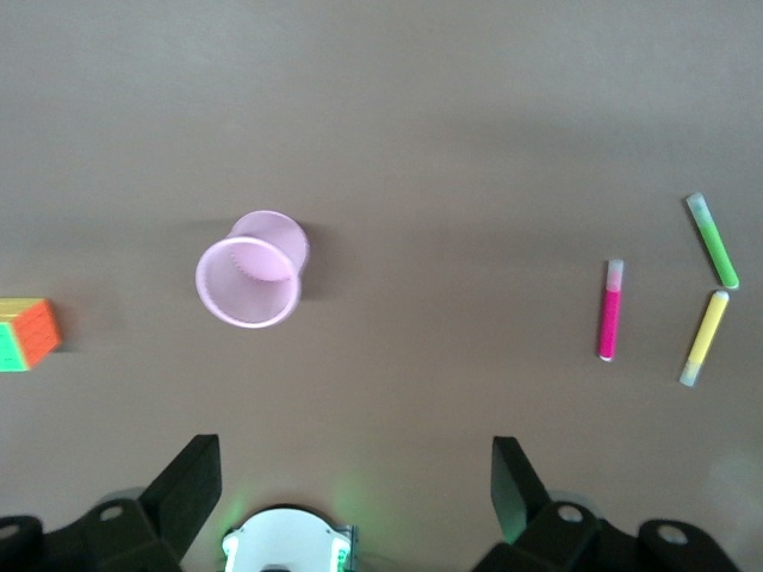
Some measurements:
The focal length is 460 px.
- from the fingertips, is the pink cup located at column 250, row 283 under 300 mm away
(yes/no)
- No.
